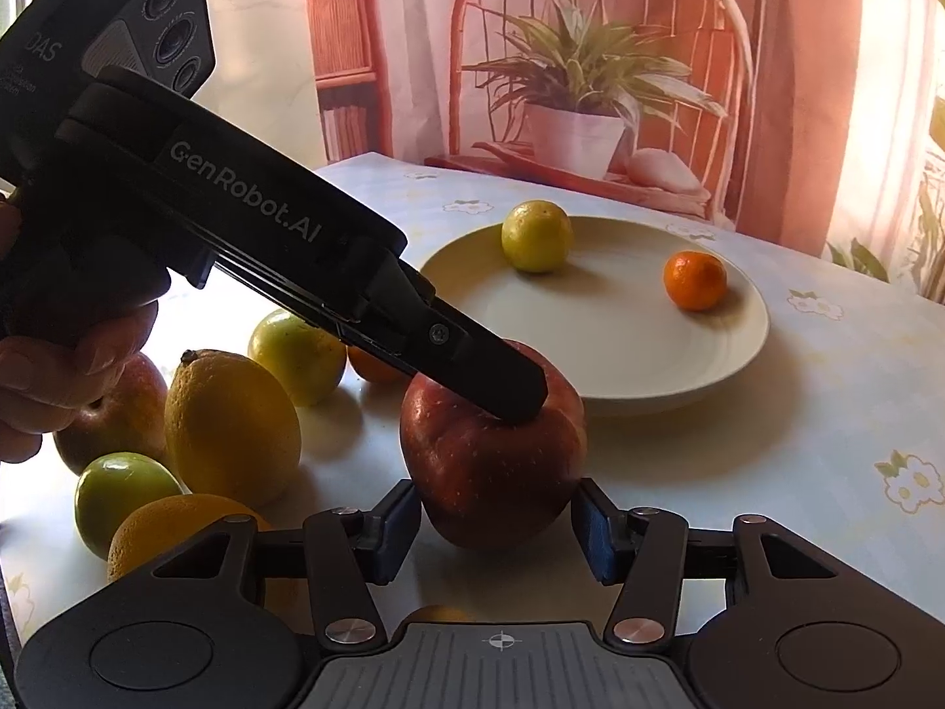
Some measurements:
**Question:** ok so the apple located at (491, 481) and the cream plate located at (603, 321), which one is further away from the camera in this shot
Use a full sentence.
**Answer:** For the apple located at (491, 481) versus the cream plate located at (603, 321), the deeper object is the cream plate.

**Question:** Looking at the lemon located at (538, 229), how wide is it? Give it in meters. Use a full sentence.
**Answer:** The physical width of the lemon located at (538, 229) comes out to 0.045 meters.

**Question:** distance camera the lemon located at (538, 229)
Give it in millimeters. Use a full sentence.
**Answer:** The lemon located at (538, 229) lies at roughly 290 millimeters from the camera.

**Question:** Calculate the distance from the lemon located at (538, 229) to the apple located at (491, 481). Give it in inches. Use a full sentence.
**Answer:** Measured in 3D, the distance from the lemon located at (538, 229) to the apple located at (491, 481) is 8.3 inches.

